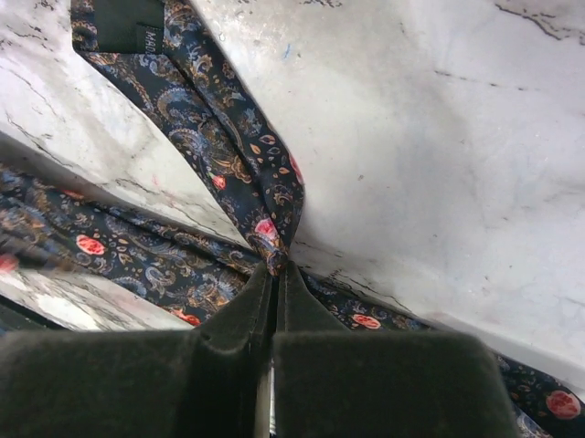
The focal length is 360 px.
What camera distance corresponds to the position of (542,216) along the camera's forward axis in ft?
0.34

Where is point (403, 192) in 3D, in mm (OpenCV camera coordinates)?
(34, -9, 112)

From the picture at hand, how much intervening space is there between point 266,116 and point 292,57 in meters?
0.02

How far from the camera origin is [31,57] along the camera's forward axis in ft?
0.40

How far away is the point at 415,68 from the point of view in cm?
8.9

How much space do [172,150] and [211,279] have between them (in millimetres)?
60

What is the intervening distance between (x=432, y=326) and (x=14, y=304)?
32.7cm

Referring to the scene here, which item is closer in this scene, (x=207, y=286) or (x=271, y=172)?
(x=271, y=172)

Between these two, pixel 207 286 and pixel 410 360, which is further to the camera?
pixel 207 286

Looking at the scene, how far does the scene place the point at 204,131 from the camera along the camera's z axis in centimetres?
11.7

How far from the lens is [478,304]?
133 mm

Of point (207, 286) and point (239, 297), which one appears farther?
point (207, 286)

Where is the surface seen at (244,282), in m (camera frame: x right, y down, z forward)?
(-0.022, 0.027, 0.155)

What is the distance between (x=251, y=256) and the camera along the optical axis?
149mm

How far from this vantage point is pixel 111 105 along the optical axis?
0.411 ft

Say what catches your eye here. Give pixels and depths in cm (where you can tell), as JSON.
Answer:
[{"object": "tie", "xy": [274, 228]}, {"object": "label", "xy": [150, 41], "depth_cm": 10.6}]

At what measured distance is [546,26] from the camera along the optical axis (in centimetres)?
7.6

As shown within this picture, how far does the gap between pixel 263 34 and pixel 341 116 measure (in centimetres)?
3.0
